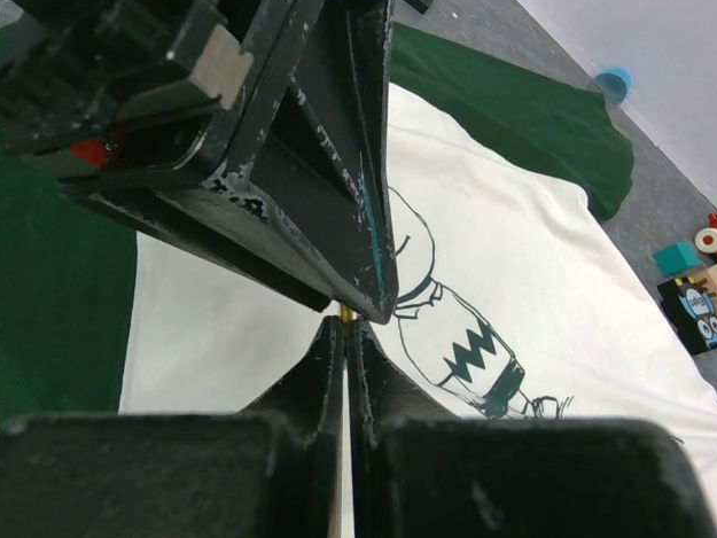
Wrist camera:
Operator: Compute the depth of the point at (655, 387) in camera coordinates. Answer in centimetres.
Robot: ~40 cm
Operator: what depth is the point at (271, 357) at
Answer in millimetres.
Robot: ~240 mm
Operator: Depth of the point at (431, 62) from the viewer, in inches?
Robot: ~18 in
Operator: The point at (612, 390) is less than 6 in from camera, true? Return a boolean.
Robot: false
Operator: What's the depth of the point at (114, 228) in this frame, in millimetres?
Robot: ~236 mm
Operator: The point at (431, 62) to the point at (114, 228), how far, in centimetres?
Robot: ~33 cm
